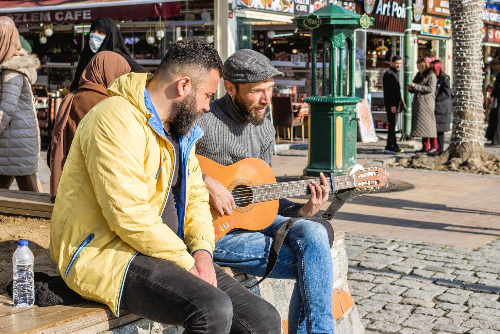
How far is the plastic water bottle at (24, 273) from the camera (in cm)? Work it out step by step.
Edge pixels: (23, 239), (24, 307)
Real size: about 29.7 cm
Apparent size = sqrt((24 - 23)^2 + (307 - 239)^2) = 68 px
Focal length: about 630 px
Depth = focal length * real size / apparent size = 630 * 29.7 / 68 = 275.2 cm
